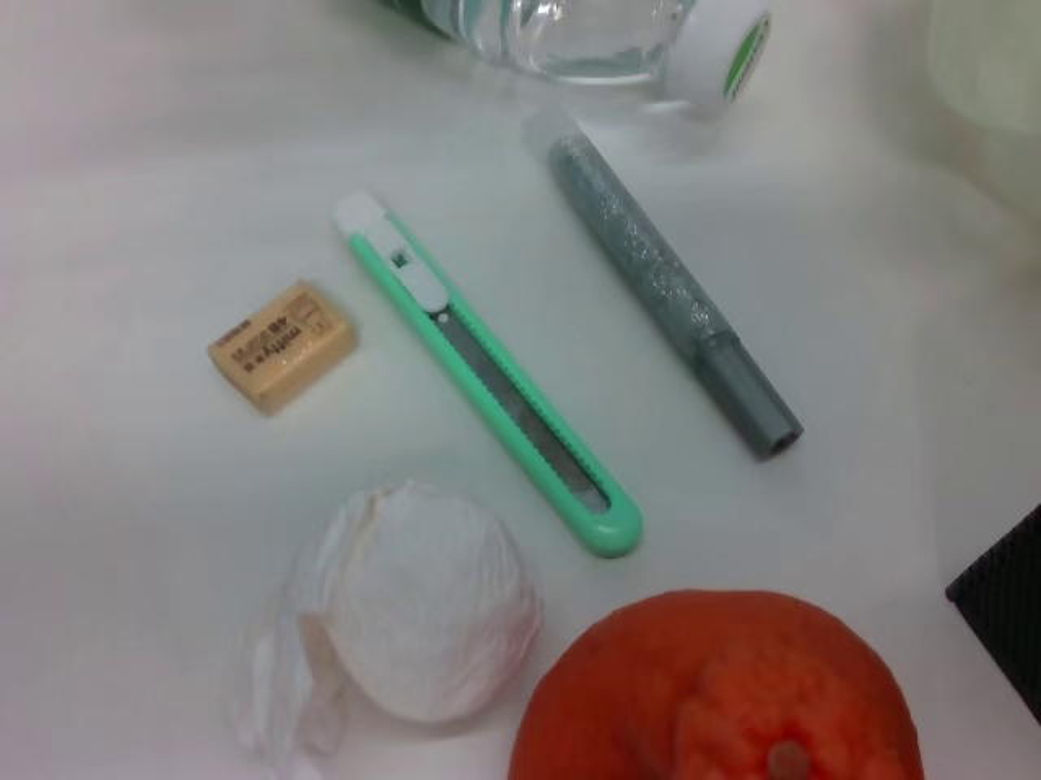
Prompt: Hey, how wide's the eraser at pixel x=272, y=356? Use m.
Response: roughly 0.033 m

